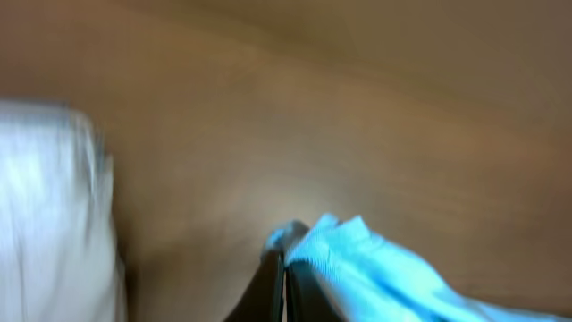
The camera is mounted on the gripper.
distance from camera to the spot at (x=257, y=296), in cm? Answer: It's 6.3 cm away.
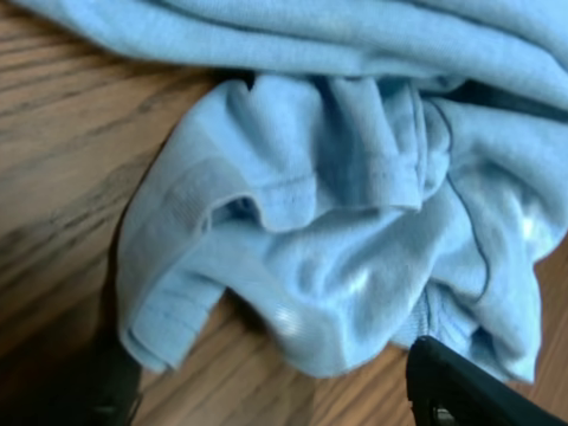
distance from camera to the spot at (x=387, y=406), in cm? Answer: It's 14.6 cm away.
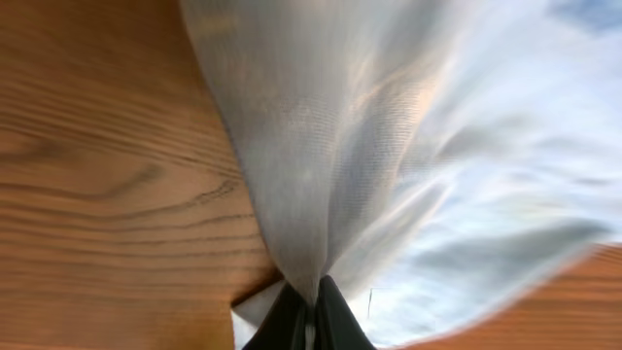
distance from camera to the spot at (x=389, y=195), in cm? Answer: It's 15.0 cm away.
